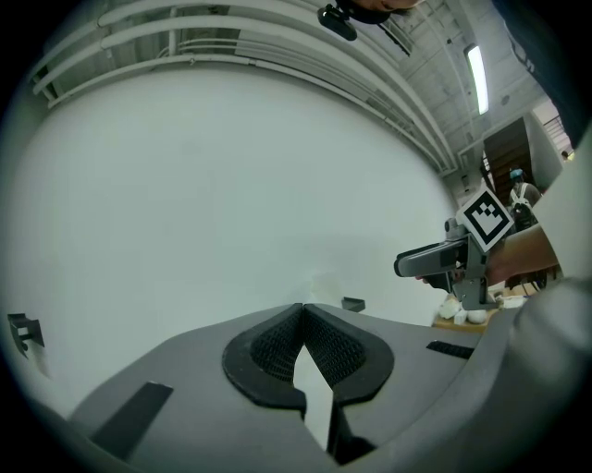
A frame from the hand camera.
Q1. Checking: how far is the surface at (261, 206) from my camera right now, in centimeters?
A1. 37.3

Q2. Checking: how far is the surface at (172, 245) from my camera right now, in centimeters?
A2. 25.5

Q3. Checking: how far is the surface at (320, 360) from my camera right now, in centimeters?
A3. 8.0

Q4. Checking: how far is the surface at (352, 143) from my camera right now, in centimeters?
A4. 71.5

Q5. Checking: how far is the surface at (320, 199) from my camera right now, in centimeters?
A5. 47.1

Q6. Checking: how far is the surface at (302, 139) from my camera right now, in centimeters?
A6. 53.8

